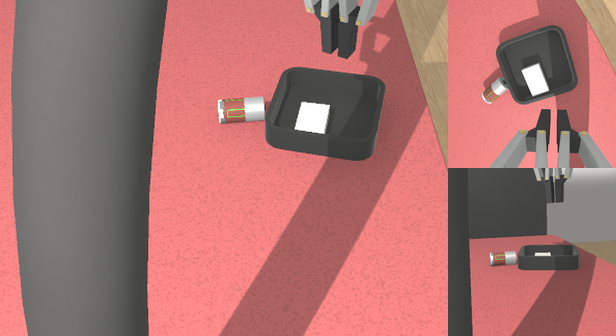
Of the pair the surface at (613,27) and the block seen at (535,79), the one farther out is the surface at (613,27).
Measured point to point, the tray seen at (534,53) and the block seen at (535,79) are 4.5 cm apart.
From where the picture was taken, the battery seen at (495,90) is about 25.1 cm away.
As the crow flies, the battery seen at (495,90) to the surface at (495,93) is 0.5 cm.
